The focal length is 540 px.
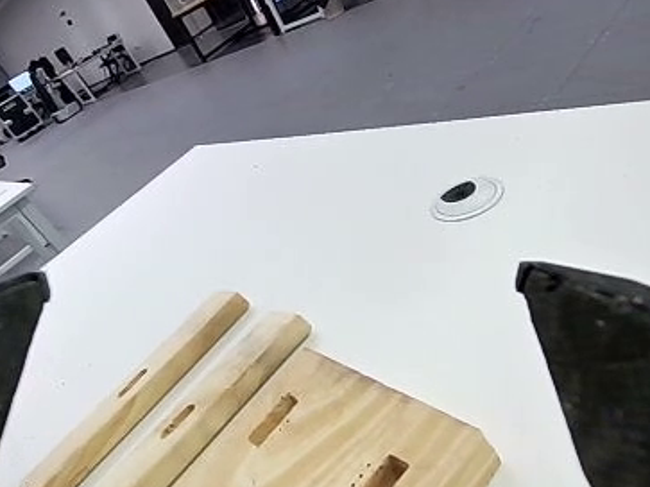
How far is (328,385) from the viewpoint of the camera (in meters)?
0.30

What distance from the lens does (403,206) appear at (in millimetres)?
459

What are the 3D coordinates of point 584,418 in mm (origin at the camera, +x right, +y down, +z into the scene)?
(38, 26, 84)

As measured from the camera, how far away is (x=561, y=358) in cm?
8.9

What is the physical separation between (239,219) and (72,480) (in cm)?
30.7

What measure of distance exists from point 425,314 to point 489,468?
0.400ft

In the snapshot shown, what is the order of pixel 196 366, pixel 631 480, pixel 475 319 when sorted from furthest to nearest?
pixel 196 366 → pixel 475 319 → pixel 631 480

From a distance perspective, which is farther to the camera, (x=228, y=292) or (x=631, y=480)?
(x=228, y=292)

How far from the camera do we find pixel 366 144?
1.944ft

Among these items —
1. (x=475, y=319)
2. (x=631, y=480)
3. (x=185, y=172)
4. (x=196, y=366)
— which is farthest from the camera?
(x=185, y=172)

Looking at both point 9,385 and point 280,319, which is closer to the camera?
point 9,385

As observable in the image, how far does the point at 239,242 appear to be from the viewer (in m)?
0.56

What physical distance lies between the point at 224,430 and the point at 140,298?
0.30 meters

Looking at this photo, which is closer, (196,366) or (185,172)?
(196,366)

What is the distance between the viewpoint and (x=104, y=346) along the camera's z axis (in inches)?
21.24

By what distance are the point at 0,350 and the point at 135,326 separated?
1.595 feet

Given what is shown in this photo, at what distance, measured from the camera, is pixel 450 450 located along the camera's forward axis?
0.24 meters

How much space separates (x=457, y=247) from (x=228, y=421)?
0.636 ft

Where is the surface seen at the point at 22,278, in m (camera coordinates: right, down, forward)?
(-0.049, 0.006, 0.086)

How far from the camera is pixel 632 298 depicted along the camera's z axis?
7.2 cm

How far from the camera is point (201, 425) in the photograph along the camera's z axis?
33.9cm

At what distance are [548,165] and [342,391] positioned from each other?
0.23 metres

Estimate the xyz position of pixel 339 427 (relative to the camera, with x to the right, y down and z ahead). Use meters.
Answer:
(0.007, 0.092, 0.276)
